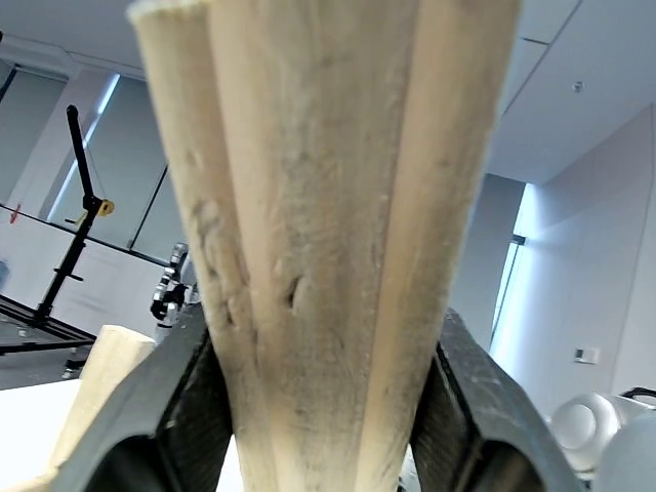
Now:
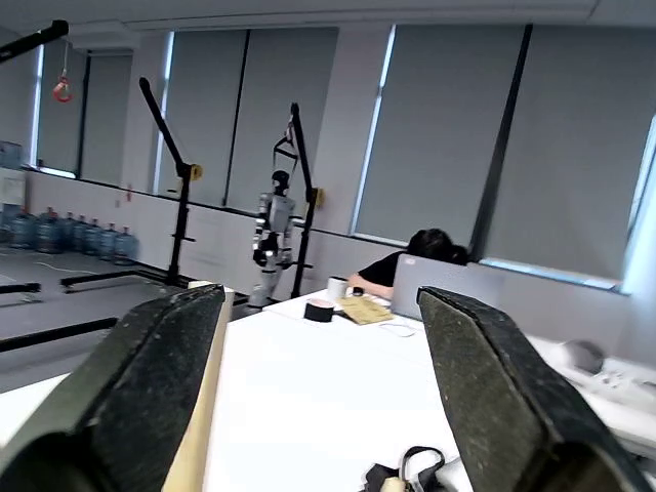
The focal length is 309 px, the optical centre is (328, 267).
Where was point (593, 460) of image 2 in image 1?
on the gripper
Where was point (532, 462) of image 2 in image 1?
on the gripper
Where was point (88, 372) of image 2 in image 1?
on the gripper
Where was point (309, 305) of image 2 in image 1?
hidden
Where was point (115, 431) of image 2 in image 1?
on the gripper
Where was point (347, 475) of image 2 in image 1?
out of view
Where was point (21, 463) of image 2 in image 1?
on the gripper
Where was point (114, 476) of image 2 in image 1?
on the gripper
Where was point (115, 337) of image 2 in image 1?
on the gripper
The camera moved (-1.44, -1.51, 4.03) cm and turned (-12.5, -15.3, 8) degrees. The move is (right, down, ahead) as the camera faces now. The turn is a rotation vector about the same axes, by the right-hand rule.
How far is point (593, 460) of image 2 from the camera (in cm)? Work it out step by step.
In image 1: it moves with the camera, so can't triangulate
Estimated depth ≈ 4.4 cm
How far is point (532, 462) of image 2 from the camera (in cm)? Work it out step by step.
In image 1: it moves with the camera, so can't triangulate
Estimated depth ≈ 5.1 cm
